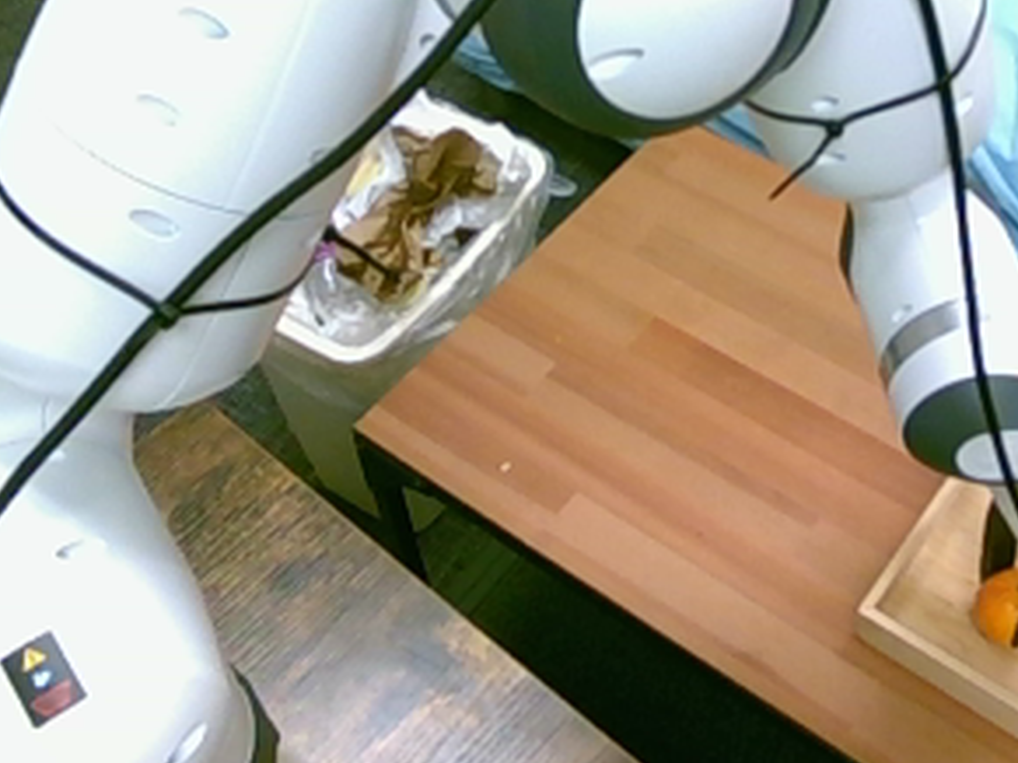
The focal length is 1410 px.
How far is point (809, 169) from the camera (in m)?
0.585
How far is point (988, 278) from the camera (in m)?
0.770
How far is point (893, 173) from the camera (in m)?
0.559
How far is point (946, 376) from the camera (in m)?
0.739
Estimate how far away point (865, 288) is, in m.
0.805
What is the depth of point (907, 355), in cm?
76.5
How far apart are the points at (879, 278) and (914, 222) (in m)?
0.213
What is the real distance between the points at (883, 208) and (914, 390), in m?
0.207
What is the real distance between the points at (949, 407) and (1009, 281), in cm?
8.7
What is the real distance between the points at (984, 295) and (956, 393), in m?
0.061
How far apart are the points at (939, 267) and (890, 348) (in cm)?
5.2
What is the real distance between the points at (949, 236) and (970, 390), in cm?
10.0
